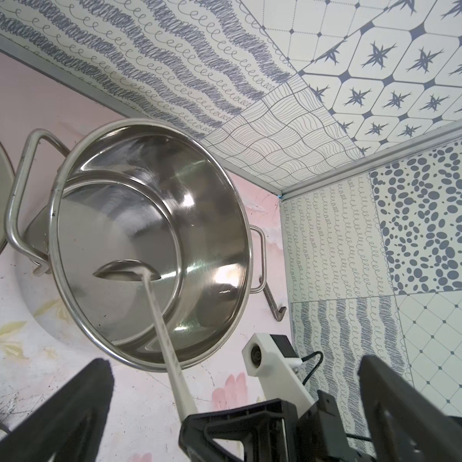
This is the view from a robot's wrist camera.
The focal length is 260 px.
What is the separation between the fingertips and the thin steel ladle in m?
Around 0.358 metres
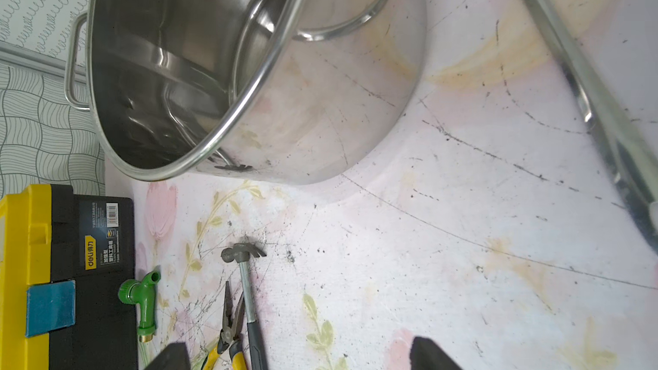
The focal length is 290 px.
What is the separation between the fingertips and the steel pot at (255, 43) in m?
Around 0.361 metres
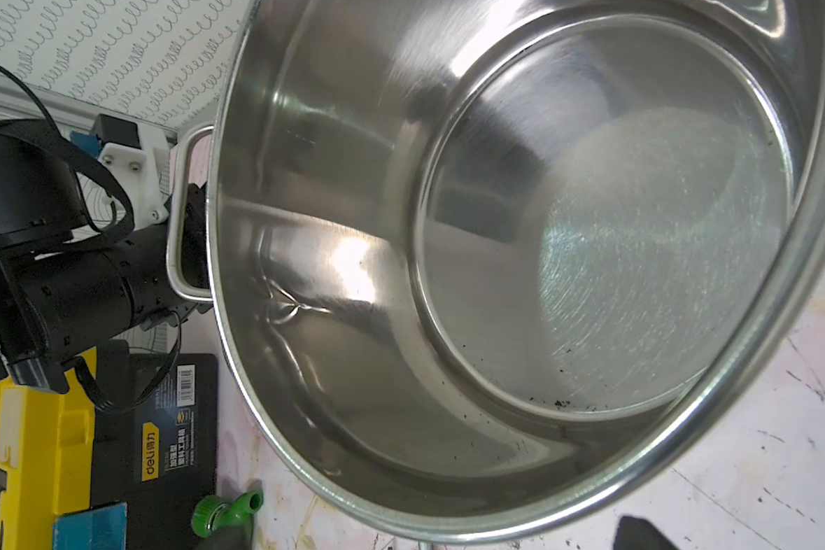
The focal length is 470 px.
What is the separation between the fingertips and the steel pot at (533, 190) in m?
Around 0.259 metres
